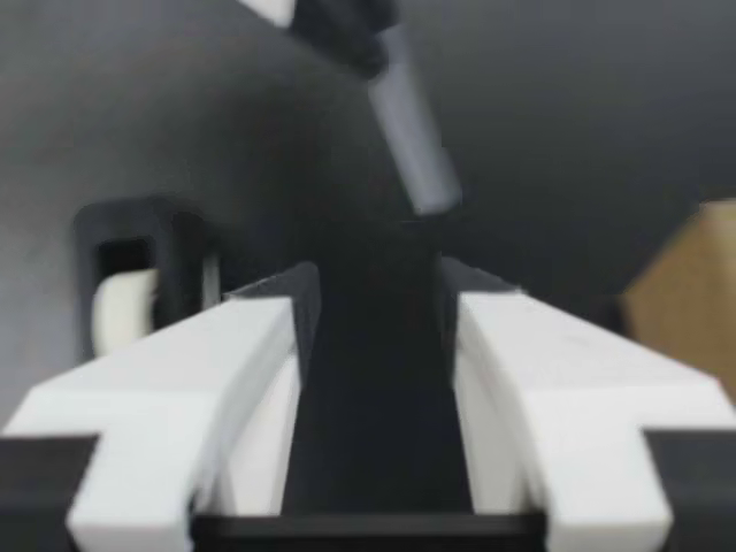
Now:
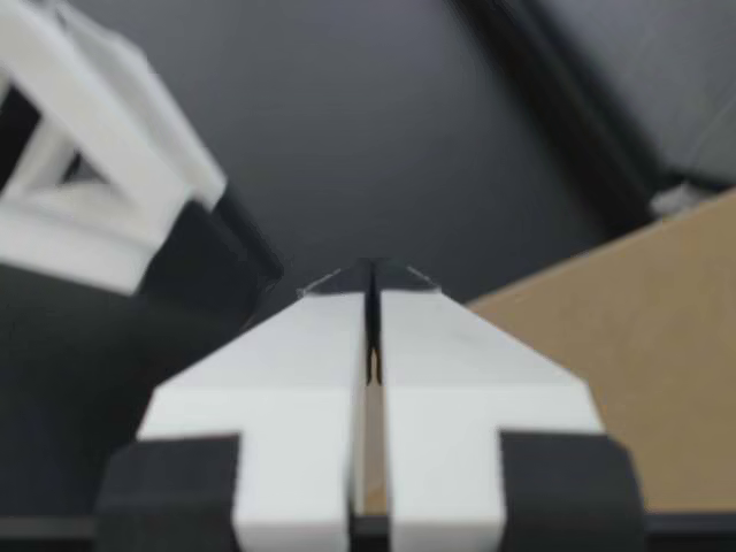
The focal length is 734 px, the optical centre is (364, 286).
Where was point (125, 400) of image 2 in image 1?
[516, 212]
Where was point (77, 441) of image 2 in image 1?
[479, 233]
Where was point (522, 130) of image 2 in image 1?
out of view
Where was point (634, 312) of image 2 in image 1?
out of view
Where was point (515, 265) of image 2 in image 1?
out of view
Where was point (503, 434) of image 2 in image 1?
on the gripper
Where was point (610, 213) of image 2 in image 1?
out of view
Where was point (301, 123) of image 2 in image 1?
[687, 20]
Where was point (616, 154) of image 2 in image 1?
out of view
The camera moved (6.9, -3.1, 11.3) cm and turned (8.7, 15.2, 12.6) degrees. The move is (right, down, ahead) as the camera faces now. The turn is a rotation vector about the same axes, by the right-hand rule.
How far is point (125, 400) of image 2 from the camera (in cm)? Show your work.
Same point in image 1: (516, 212)
Lens distortion: small
With the camera's turn undone = (516, 212) rotated by (-8.7, -15.2, -12.6) degrees = (313, 314)
Disparity in x = 313 - 125 = 188 px
Pixels from centre = 313 - 364 = -51 px
Depth = (focal length * move right - pixels from centre * move ahead) / disparity = (734 * 6.9 - (-51) * 11.3) / 188 = (5064.6 - (-576.3)) / 188 = 5640.9 / 188 = 30.0 cm
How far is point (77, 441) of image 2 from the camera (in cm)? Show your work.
Same point in image 1: (479, 233)
Lens distortion: small
With the camera's turn undone = (479, 233) rotated by (-8.7, -15.2, -12.6) degrees = (282, 342)
Disparity in x = 282 - 77 = 205 px
Pixels from centre = 282 - 364 = -82 px
Depth = (focal length * move right - pixels from centre * move ahead) / disparity = (734 * 6.9 - (-82) * 11.3) / 205 = (5064.6 - (-926.6)) / 205 = 5991.2 / 205 = 29.2 cm
